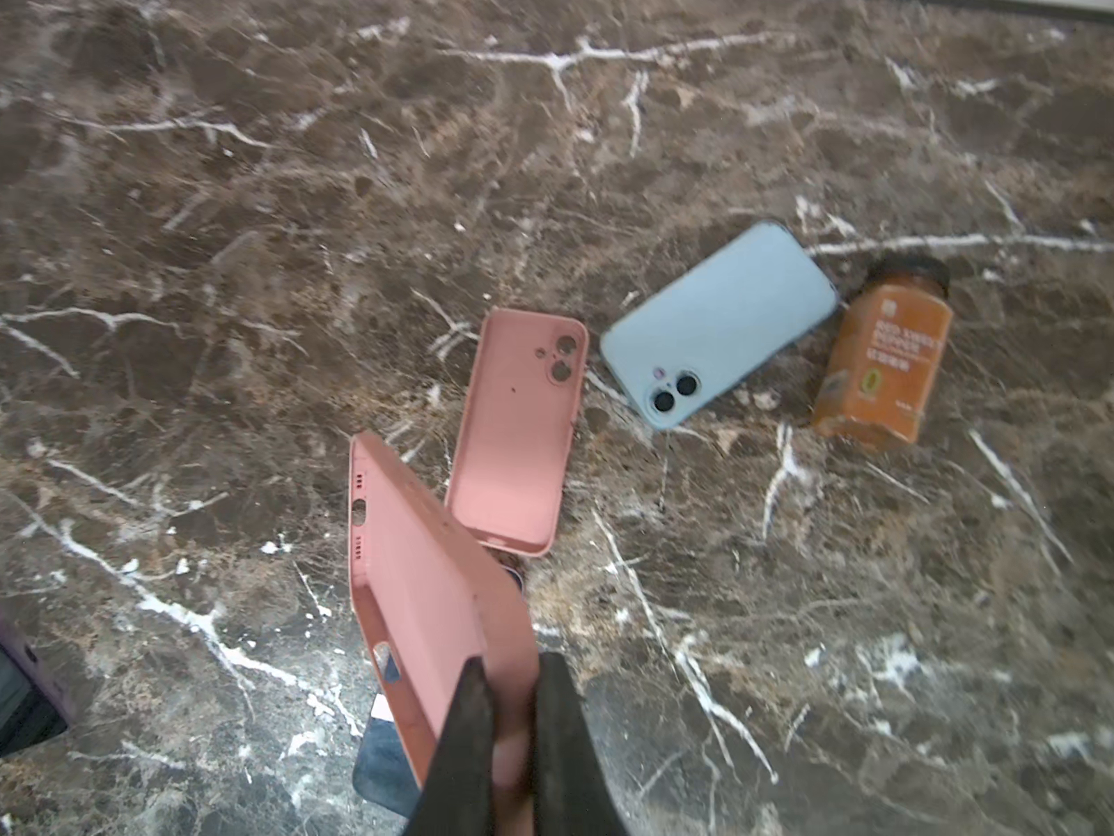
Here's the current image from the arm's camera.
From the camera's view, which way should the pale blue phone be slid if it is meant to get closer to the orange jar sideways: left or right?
right
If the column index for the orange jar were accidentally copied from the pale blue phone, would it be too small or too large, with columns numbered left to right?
too small
